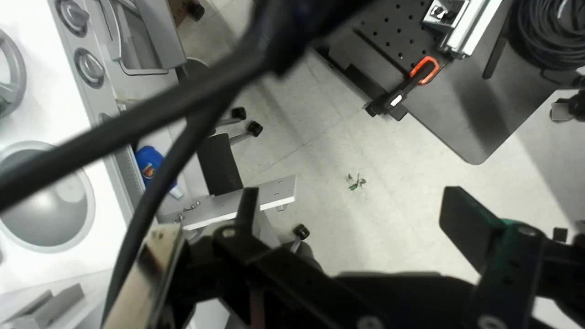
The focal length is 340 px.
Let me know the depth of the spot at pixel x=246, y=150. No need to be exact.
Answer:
It's about 1.37 m away.
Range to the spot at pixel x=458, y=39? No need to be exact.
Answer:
0.47 m, roughly.
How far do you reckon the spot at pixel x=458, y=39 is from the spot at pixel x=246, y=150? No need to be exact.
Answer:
1.00 m
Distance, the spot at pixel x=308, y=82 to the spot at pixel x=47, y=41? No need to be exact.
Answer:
About 0.97 m.
